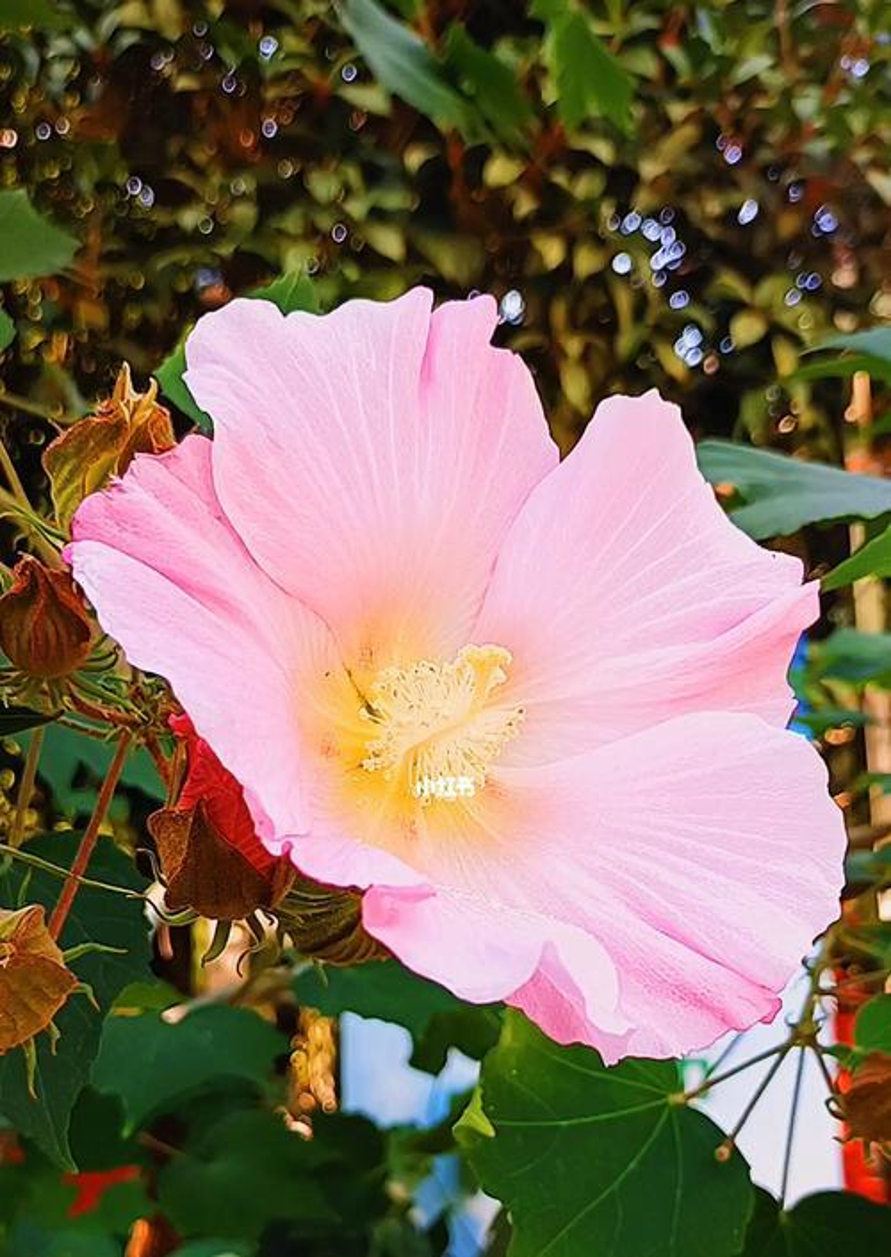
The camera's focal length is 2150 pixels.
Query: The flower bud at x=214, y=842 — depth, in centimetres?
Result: 28.3cm
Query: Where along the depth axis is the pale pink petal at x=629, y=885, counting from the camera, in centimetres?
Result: 29.9cm
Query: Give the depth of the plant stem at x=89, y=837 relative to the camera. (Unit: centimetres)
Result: 34.0cm
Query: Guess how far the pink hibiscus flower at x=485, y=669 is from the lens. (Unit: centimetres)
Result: 33.1cm
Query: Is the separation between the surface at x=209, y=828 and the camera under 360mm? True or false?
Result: True
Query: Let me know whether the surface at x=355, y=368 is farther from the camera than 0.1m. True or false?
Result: True
